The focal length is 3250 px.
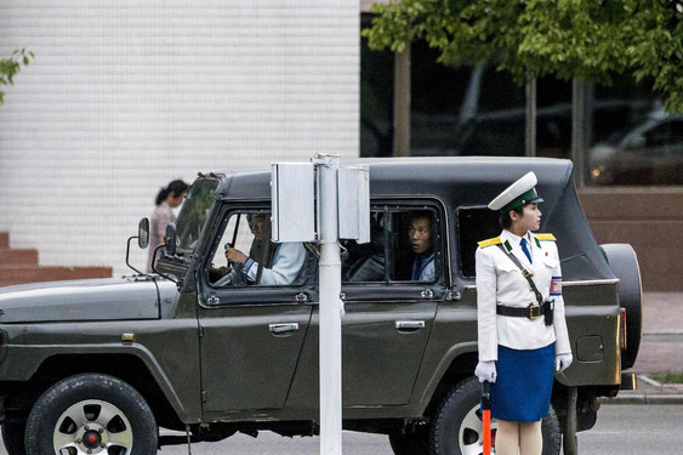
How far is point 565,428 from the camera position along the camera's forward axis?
19257mm

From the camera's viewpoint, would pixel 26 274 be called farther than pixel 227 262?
Yes

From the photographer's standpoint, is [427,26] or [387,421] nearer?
[387,421]

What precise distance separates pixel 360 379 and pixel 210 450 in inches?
194

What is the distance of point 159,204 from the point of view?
33317 mm

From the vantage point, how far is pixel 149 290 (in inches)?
759

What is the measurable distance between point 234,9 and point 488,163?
2580cm

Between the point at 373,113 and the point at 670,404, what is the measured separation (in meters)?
21.1

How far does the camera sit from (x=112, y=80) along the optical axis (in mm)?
45549

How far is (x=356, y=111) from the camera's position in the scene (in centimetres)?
4642

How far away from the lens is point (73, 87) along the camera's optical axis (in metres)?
45.5

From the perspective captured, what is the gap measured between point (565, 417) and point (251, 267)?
2.13 m

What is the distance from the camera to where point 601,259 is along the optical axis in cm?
2023

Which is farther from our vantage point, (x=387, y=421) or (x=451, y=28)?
(x=451, y=28)

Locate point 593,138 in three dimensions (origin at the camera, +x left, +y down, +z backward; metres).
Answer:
(-4.01, -1.41, -51.57)

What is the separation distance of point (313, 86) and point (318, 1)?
123 cm

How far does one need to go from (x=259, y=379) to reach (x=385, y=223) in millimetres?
1302

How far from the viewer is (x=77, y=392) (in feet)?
61.8

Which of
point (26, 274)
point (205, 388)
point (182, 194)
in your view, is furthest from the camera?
point (26, 274)

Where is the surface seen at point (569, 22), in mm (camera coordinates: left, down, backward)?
(-2284, -2053, -32544)

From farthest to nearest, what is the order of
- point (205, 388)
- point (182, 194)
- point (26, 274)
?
point (26, 274)
point (182, 194)
point (205, 388)

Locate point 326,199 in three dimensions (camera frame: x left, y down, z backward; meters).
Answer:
(0.08, -0.15, -17.89)

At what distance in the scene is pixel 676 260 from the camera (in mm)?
51055
